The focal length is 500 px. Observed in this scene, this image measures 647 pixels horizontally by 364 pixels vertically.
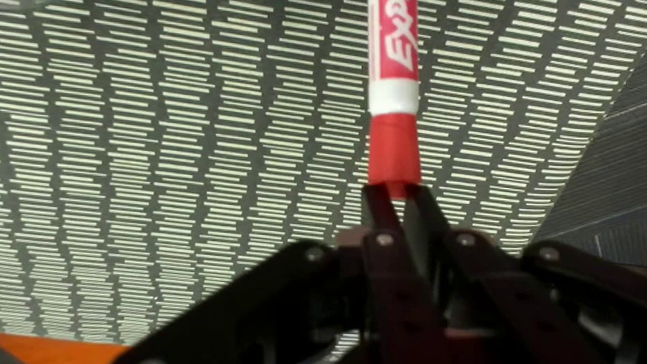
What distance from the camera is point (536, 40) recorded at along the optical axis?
12.31 inches

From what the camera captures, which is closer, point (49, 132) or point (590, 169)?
point (49, 132)

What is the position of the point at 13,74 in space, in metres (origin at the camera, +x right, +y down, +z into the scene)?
(-0.193, -0.067, 0.303)

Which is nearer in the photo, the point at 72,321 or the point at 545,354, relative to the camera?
the point at 545,354

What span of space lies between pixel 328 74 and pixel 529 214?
20.1 cm

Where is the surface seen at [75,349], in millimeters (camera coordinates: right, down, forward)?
(-647, 435, 1298)

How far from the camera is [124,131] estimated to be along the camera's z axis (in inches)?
13.15

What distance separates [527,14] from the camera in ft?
0.991

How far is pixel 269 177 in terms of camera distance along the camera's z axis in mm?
367

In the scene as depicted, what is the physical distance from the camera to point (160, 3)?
0.934ft

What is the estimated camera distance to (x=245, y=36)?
11.92 inches

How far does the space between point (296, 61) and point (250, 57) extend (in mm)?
29

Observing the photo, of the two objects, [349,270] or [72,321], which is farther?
[72,321]

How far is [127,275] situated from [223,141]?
156 millimetres

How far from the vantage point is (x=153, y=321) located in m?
0.447

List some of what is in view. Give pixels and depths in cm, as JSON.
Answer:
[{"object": "red Expo marker", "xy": [393, 26], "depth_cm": 17.7}]

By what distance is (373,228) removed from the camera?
0.138 meters

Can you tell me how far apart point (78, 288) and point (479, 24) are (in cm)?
36.8
